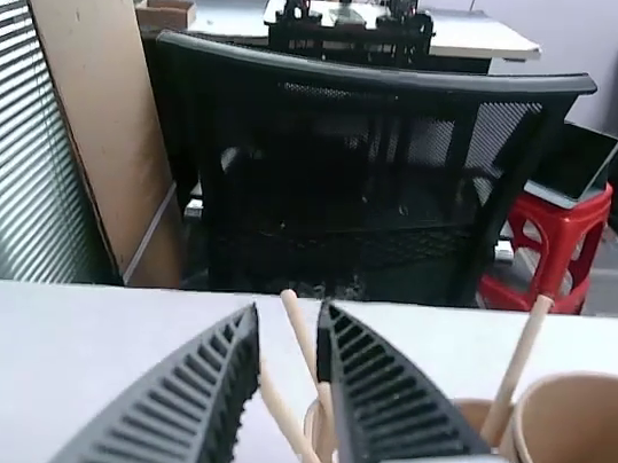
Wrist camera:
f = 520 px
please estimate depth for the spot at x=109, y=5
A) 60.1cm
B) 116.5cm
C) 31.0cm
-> B) 116.5cm
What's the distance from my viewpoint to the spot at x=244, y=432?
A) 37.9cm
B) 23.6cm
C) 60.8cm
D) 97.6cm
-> A) 37.9cm
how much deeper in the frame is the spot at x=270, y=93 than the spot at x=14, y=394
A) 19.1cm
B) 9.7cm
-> A) 19.1cm
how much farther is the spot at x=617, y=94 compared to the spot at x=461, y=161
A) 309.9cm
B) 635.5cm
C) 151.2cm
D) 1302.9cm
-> C) 151.2cm
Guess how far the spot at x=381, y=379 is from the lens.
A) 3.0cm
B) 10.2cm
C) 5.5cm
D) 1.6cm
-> B) 10.2cm
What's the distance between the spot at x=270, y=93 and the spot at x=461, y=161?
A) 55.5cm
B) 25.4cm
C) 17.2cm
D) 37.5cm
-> B) 25.4cm
